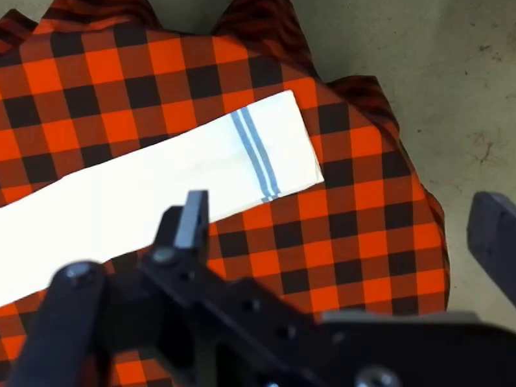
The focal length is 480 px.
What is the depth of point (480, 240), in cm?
15.5
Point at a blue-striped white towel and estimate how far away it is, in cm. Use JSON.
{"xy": [91, 208], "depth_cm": 67.3}
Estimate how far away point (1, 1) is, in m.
1.351
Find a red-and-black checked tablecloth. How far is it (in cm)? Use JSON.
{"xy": [367, 191], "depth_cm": 67.7}
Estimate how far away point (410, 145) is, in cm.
137.1
